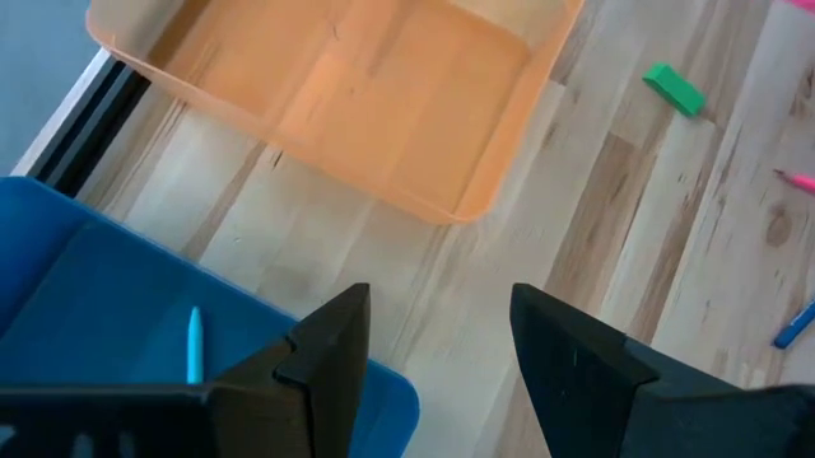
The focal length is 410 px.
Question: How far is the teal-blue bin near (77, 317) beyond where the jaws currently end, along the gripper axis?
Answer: 133 mm

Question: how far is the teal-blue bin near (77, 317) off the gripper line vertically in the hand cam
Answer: 87 mm down

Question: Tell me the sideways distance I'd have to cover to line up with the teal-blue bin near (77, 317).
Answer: 227 mm to the left

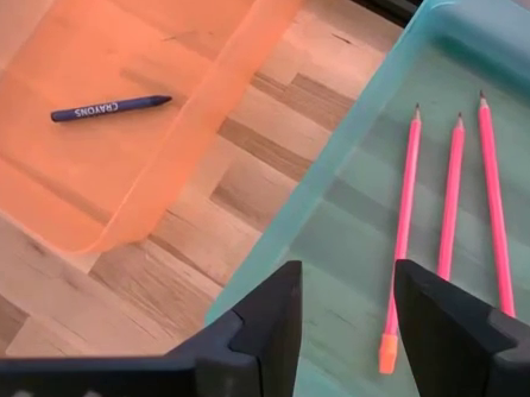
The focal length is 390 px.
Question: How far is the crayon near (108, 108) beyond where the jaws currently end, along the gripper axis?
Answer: 194 mm

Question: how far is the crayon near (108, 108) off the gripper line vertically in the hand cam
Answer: 26 mm up

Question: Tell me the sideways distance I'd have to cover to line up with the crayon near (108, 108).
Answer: 165 mm to the left

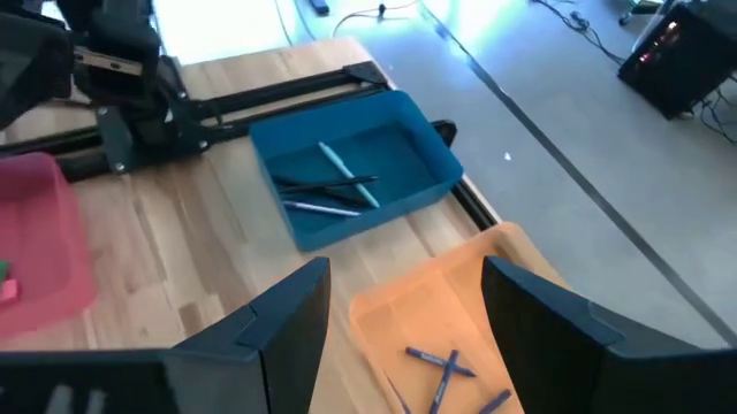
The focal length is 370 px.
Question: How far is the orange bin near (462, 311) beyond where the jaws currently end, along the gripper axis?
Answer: 313 mm

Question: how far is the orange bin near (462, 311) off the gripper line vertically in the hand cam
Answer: 243 mm down

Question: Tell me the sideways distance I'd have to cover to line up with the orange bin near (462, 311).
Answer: 101 mm to the right

